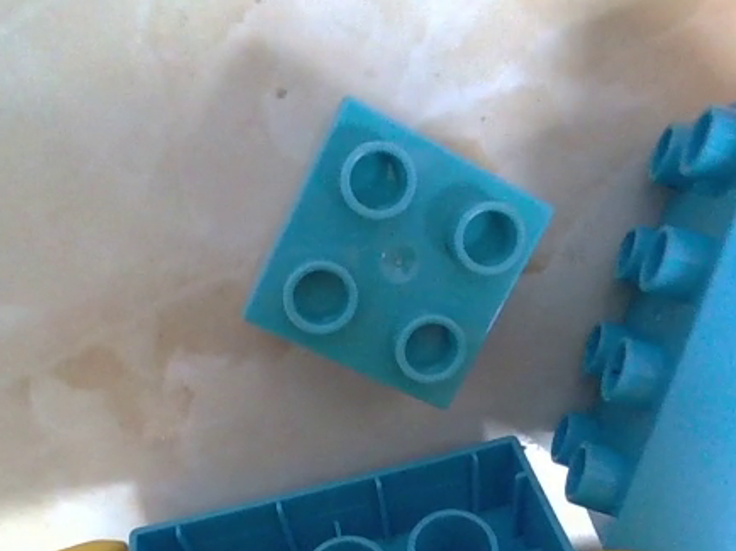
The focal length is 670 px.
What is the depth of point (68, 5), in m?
0.092
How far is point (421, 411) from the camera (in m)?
0.114
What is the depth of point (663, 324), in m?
0.093
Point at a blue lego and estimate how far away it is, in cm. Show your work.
Position in the image: (404, 248)
Endpoints: (345, 363), (450, 154)
Span in the image = √((450 − 345)² + (363 − 154)²) = 234 px
Physical span ≈ 3.0 cm
Distance from the camera = focal length × physical span ÷ span in the image = 670 × 3.0 ÷ 234 = 8.6 cm
